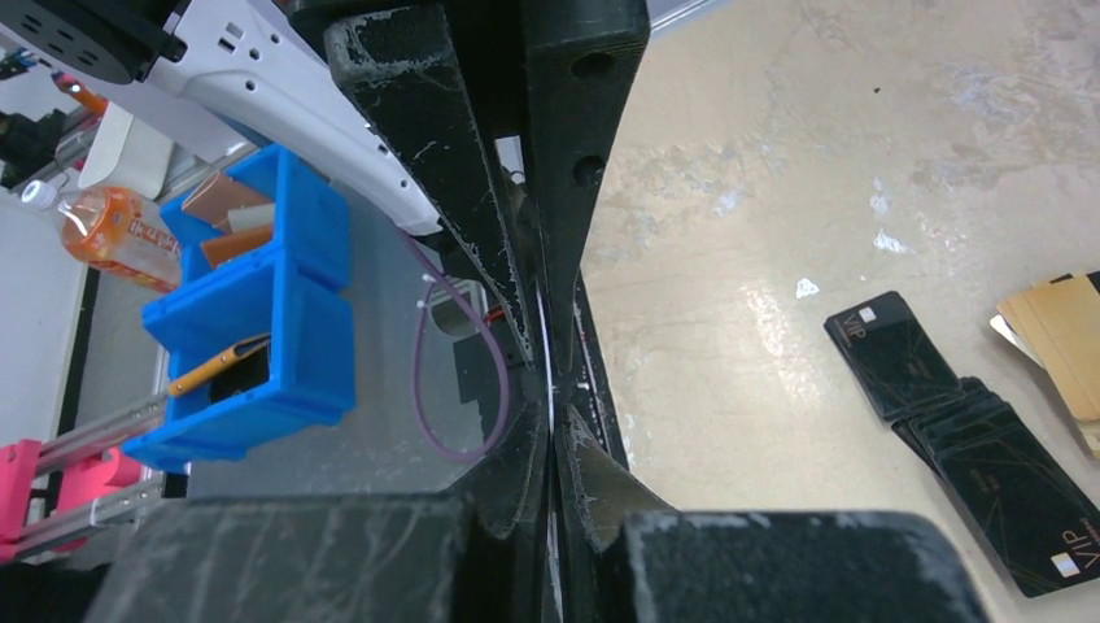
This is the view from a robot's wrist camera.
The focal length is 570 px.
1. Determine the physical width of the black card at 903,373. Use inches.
Roughly 2.3 inches.
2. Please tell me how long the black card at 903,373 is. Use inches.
Roughly 3.5 inches.
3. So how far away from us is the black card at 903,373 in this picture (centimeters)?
Roughly 39.8 centimeters.
